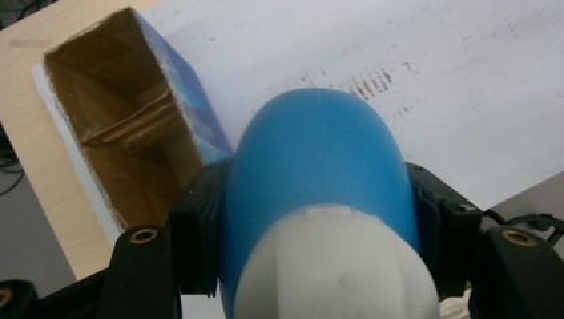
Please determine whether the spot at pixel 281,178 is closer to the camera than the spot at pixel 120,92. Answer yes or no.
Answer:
yes
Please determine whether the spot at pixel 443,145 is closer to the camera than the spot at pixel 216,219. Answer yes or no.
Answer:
no
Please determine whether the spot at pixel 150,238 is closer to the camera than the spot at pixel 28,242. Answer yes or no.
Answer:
yes
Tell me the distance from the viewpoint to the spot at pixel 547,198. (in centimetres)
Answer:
102.5 centimeters or so.
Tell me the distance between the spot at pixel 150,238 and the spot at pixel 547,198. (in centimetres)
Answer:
Just about 137.3 centimeters.
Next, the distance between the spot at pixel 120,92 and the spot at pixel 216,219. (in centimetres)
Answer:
That's roughly 38.0 centimeters.
